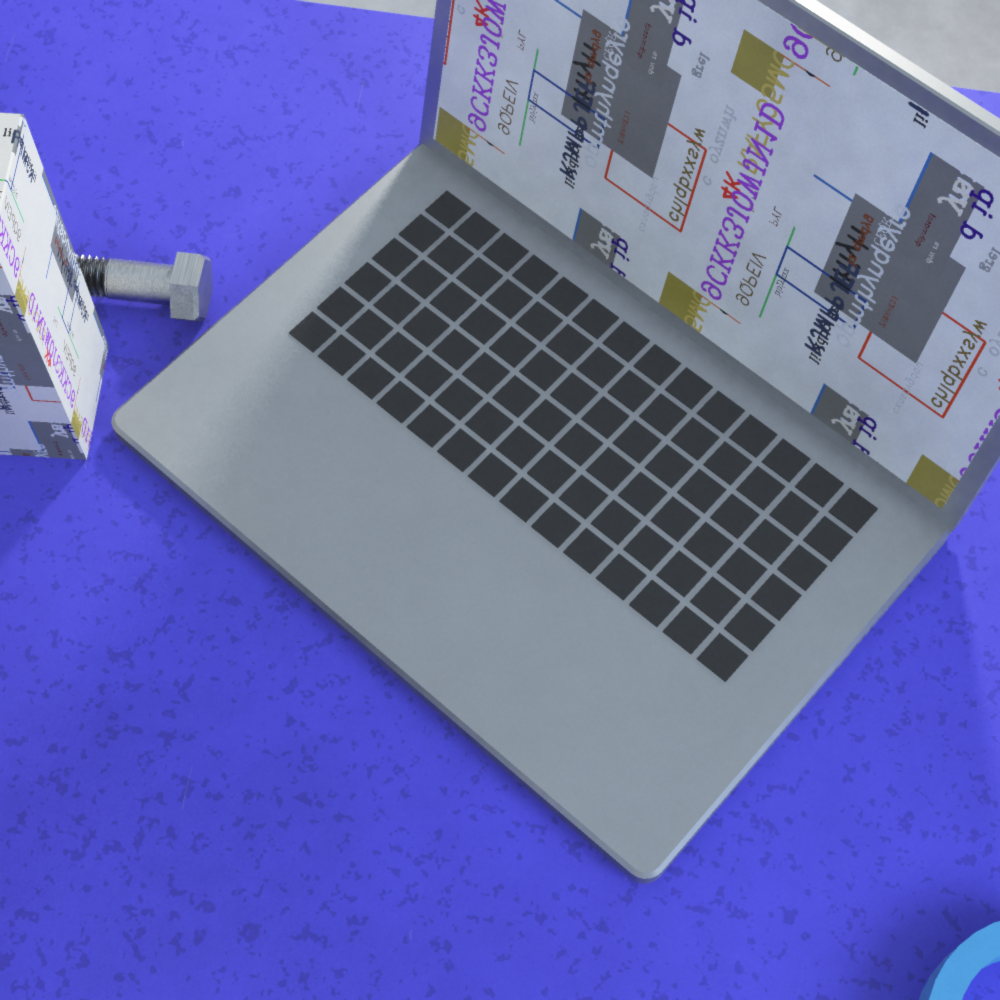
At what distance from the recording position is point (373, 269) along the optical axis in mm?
834

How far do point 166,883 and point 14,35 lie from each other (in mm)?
466

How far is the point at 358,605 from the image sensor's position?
29.78 inches

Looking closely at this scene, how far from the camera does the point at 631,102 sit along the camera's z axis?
0.75m

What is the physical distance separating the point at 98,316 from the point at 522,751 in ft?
0.99

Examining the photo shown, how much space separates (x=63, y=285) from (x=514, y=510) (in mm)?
220

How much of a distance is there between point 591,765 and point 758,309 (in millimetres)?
217

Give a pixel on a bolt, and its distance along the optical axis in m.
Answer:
[154,282], 0.816 m

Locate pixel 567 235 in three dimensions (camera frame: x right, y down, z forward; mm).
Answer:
(33, -128, 834)

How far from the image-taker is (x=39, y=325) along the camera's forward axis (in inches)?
28.03

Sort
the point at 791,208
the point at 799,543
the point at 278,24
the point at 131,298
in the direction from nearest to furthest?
1. the point at 791,208
2. the point at 799,543
3. the point at 131,298
4. the point at 278,24

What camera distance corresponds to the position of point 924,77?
642mm

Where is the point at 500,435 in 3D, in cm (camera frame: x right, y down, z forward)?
(0.0, -3.0, 79.5)

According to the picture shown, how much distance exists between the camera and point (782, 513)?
0.78 m

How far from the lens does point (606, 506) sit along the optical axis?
2.552 feet

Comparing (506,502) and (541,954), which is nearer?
(541,954)

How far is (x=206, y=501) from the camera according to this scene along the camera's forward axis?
0.78m

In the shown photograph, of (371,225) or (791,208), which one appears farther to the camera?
(371,225)
